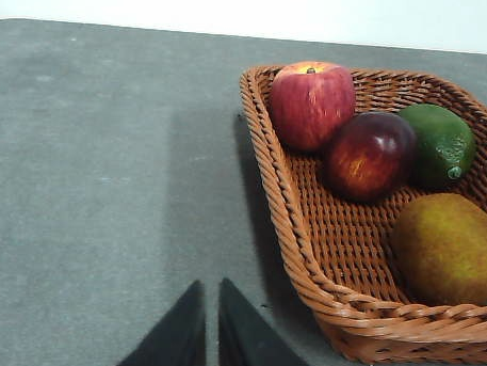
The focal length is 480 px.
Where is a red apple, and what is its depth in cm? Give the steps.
Pixel: (311, 106)
Edge pixels: (312, 62), (312, 152)
Size in pixels = 152 - 62 = 90 px
Real size ≈ 7.2 cm
Distance from the camera = focal length × real size / size in pixels = 480 × 7.2 / 90 = 38.4 cm
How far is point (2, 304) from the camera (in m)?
0.261
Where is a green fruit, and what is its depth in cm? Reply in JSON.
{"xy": [439, 144], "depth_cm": 34.6}
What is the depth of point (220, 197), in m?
0.360
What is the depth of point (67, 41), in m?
0.631
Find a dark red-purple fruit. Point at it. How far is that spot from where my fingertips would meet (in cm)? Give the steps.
Where the fingertips would meet: at (216, 294), depth ≈ 12.3 cm
Dark red-purple fruit: at (370, 155), depth ≈ 32.4 cm
Forward = object depth - fingertip depth = 32.4 - 12.3 = 20.1 cm
Right of the fingertips ≈ 10.4 cm
Down from the fingertips ≈ -4.5 cm
Distance = √(forward² + right² + down²) = √(20.1² + 10.4² + (-4.5)²) = 23.1 cm
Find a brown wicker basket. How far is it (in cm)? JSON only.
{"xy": [285, 201], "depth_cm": 26.2}
